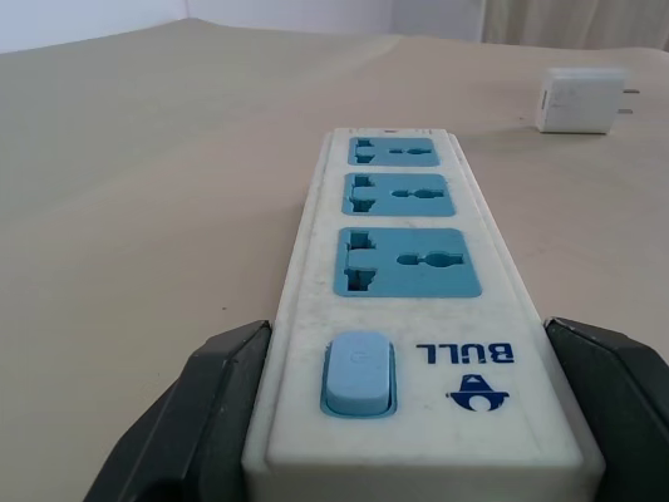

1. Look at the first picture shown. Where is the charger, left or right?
Right.
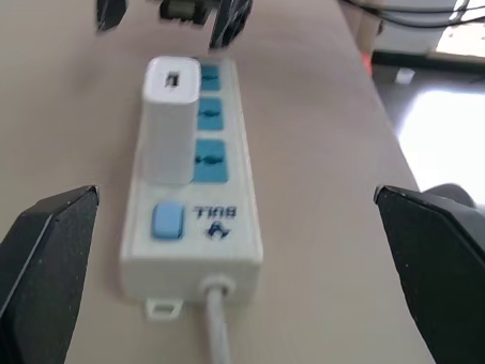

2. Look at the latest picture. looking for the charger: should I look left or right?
Left.
